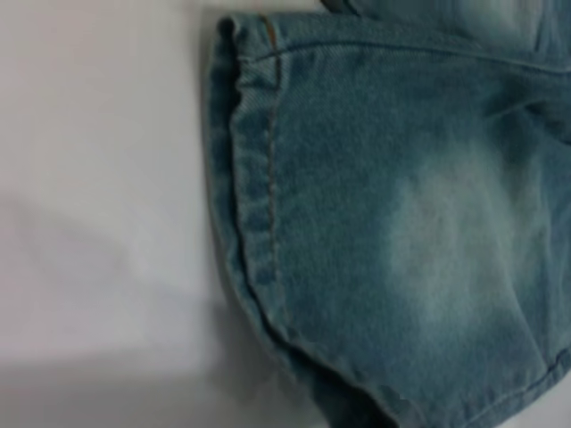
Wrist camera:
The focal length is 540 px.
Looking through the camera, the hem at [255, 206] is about 18.3 centimeters away.
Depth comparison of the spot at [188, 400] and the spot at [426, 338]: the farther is the spot at [426, 338].
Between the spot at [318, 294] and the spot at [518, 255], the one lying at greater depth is the spot at [518, 255].
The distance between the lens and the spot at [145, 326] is 15.7 centimeters.
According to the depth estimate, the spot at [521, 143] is 31.8 centimeters from the camera.
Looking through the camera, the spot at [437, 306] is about 26.8 centimeters away.
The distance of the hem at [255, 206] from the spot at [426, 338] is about 12.8 centimeters.
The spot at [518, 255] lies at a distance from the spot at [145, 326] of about 25.7 centimeters.
